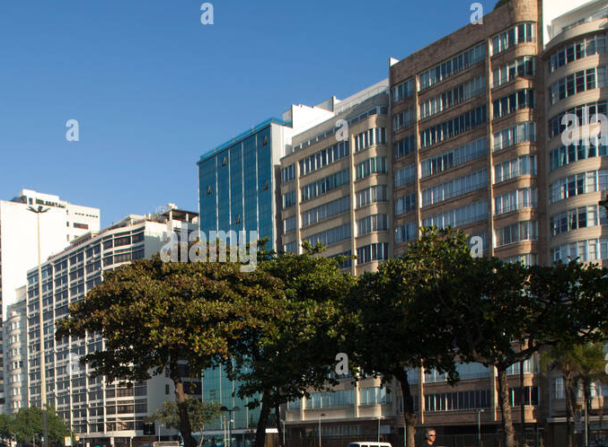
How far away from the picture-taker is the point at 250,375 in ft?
141

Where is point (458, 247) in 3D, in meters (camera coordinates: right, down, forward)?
(5.63, 0.92, 32.16)

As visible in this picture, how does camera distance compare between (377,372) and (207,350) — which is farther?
(207,350)

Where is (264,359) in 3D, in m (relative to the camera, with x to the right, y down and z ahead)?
(-1.95, 6.74, 41.71)

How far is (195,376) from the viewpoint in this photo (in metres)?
44.8

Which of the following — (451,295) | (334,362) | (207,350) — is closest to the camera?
(451,295)

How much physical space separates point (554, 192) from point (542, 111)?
760 centimetres

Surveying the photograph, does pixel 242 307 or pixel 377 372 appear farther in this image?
pixel 242 307

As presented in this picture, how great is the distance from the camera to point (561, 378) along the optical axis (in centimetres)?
6967

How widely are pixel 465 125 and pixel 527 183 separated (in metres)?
9.54

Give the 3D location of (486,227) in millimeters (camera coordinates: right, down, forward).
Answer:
(15834, 474, 76971)

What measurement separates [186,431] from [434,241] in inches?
774

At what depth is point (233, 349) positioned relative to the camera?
152 feet

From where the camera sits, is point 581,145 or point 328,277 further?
point 581,145

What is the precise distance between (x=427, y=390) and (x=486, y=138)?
23345 mm

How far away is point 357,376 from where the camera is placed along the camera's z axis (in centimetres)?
3587

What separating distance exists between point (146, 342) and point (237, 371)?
541 cm

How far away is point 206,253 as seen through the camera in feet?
159

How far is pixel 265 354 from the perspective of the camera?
4291cm

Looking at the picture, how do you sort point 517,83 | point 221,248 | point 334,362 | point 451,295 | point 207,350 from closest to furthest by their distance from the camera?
point 451,295 → point 334,362 → point 207,350 → point 221,248 → point 517,83

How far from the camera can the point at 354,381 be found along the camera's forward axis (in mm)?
36583

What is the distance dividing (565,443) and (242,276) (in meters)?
35.1

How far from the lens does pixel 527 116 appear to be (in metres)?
75.1
